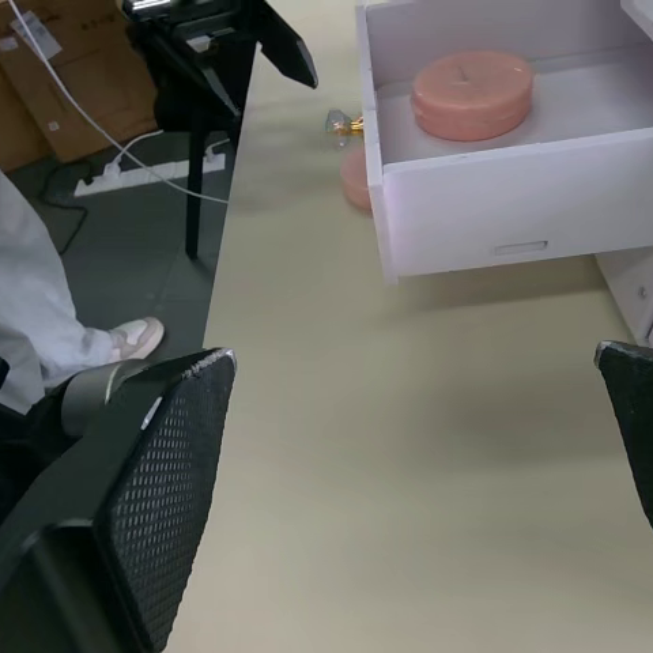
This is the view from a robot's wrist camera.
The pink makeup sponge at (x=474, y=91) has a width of 2.1 in.
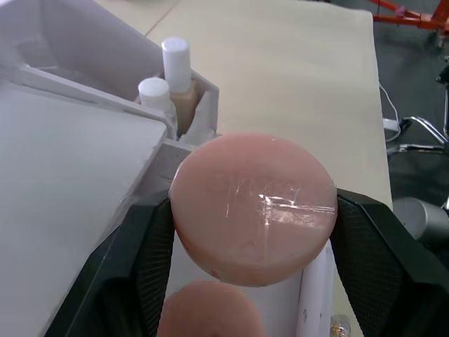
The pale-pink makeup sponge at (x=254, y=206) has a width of 2.1 in.
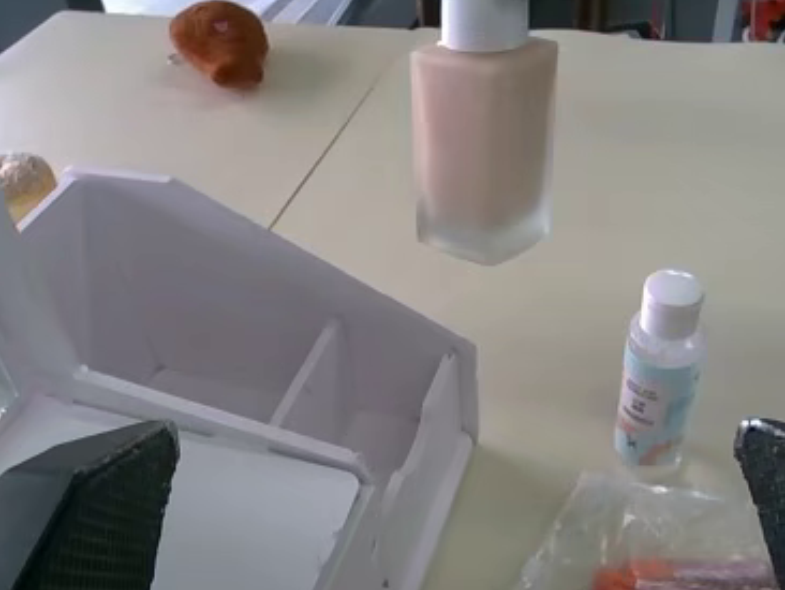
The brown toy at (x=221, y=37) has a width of 3.3 in.
